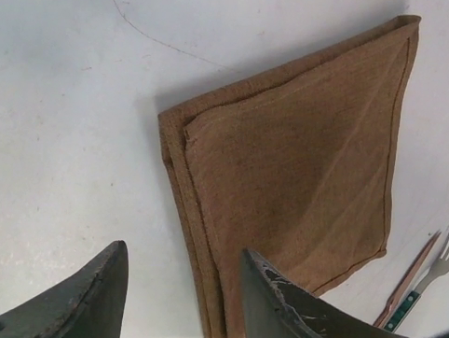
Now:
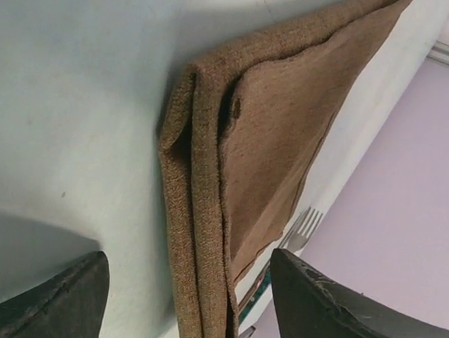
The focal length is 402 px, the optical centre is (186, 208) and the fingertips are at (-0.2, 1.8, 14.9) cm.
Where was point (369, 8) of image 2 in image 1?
[348, 48]
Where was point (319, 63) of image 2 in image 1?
[300, 97]
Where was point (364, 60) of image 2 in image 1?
[378, 82]
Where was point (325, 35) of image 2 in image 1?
[286, 78]
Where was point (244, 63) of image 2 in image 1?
[198, 109]
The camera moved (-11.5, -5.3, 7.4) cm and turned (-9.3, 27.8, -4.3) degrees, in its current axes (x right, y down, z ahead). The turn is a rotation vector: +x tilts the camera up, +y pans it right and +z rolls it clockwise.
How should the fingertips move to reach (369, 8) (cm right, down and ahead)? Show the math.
Same point in image 1: (348, 48)
Lens distortion: small
Corrected for the turn = (348, 48) rotated by (9.3, -27.8, 4.3) degrees = (163, -12)
Disparity in x = 163 - 369 = -206 px
Pixels from centre = 163 - 186 = -23 px
Depth = (focal length * move right - pixels from centre * move ahead) / disparity = (402 * (-11.5) - (-23) * 7.4) / (-206) = (-4623 - (-170.2)) / (-206) = -4452.8 / (-206) = 21.6 cm
Right of the camera = (x - centre x) * depth / focal length = (369 - 186) * 21.6 / 402 = 9.8 cm
Down from the camera = (y - centre y) * depth / focal length = (8 - 208) * 21.6 / 402 = -10.7 cm
Offset = (right, down, depth) - fingertips = (9.8, -10.7, 21.6) - (-0.2, 1.8, 14.9) = (10.0, -12.5, 6.7) cm
Is that point where the fingertips would close? no
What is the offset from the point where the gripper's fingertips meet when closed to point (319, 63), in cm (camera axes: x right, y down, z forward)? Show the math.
Same point in image 1: (300, 97)
Lens distortion: small
Corrected for the turn = (300, 97) rotated by (9.3, -27.8, 4.3) degrees = (112, 27)
Disparity in x = 112 - 319 = -207 px
Pixels from centre = 112 - 186 = -74 px
Depth = (focal length * move right - pixels from centre * move ahead) / disparity = (402 * (-11.5) - (-74) * 7.4) / (-207) = (-4623 - (-547.6)) / (-207) = -4075.4 / (-207) = 19.7 cm
Right of the camera = (x - centre x) * depth / focal length = (319 - 186) * 19.7 / 402 = 6.5 cm
Down from the camera = (y - centre y) * depth / focal length = (63 - 208) * 19.7 / 402 = -7.1 cm
Offset = (right, down, depth) - fingertips = (6.5, -7.1, 19.7) - (-0.2, 1.8, 14.9) = (6.7, -8.9, 4.8) cm
Is that point where the fingertips would close? no
